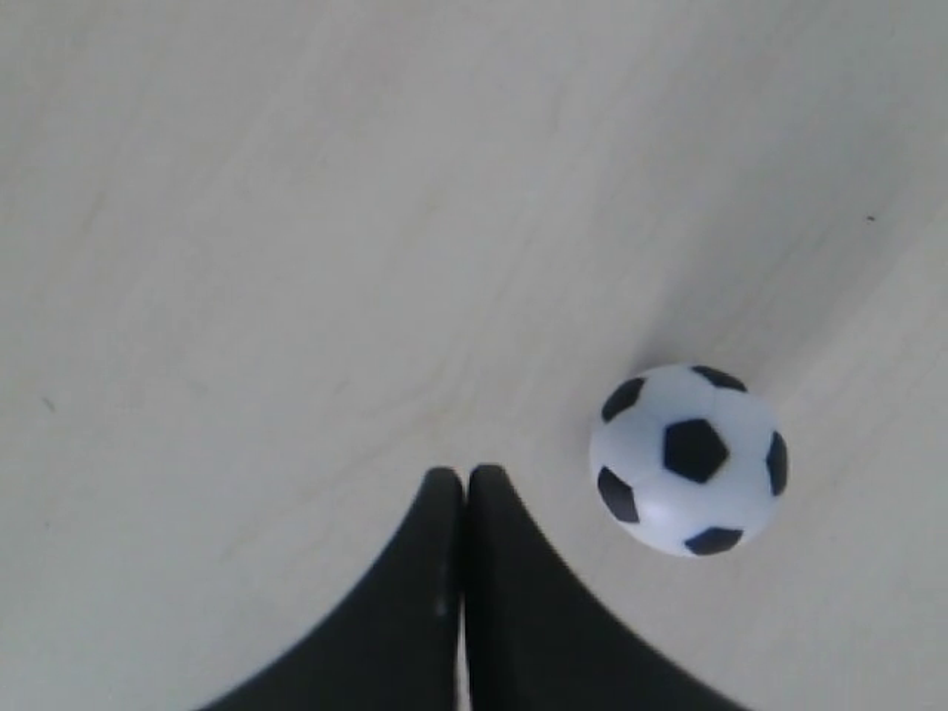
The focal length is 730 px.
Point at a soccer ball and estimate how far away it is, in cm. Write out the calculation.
Position in the image: (686, 451)
Opposite edges: (650, 371), (727, 549)
Size in the image = sqrt((727 - 650)^2 + (549 - 371)^2) = 194 px
Actual size ≈ 3.3 cm
Depth = focal length * actual size / size in the image = 730 * 3.3 / 194 = 12.4 cm
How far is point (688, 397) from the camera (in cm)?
12.9
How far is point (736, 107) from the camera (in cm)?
14.7
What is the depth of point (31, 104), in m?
0.135
